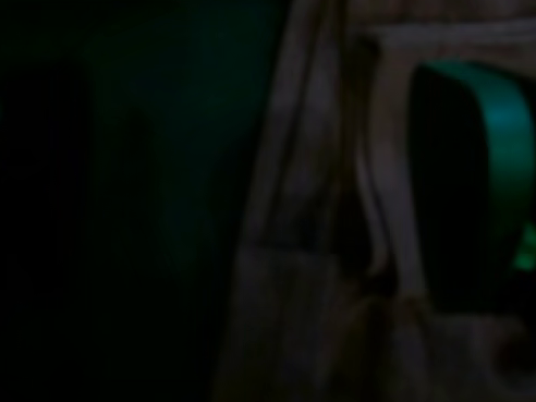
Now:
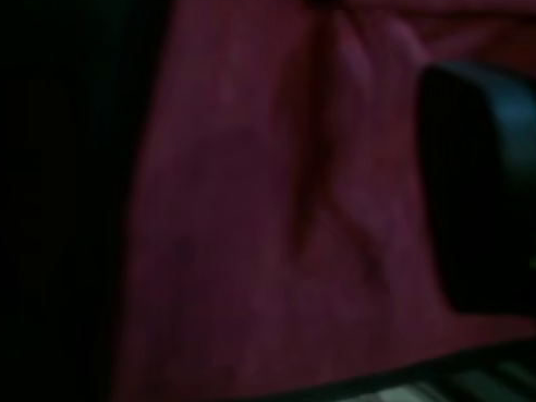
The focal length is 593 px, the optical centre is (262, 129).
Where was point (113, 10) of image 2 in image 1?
[173, 312]
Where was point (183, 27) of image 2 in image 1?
[236, 324]
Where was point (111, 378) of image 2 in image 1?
out of view
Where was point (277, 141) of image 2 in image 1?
out of view
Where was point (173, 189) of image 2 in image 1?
out of view
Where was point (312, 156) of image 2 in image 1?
out of view
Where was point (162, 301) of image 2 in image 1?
out of view
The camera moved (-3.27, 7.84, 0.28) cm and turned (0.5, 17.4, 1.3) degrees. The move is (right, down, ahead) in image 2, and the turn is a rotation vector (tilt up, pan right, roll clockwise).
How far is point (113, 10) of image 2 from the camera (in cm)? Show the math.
In image 1: (173, 312)
Lens distortion: small
Corrected for the turn = (173, 312) rotated by (-0.5, -17.4, -1.3) degrees = (-22, 340)
Parallax in y = 340 - 10 = 330 px
Pixels from centre = 340 - 129 = 211 px
Depth = (focal length × move down - pixels from centre × move ahead) / parallax = (593 × 7.84 - 211 × 0.28) / 330 = (4649.12 - 59.08) / 330 = 4590.04 / 330 = 13.9 cm
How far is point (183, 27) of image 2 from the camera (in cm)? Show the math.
In image 1: (236, 324)
Lens distortion: small
Corrected for the turn = (236, 324) rotated by (-0.5, -17.4, -1.3) degrees = (52, 345)
Parallax in y = 345 - 27 = 318 px
Pixels from centre = 345 - 129 = 216 px
Depth = (focal length × move down - pixels from centre × move ahead) / parallax = (593 × 7.84 - 216 × 0.28) / 318 = (4649.12 - 60.48) / 318 = 4588.64 / 318 = 14.4 cm
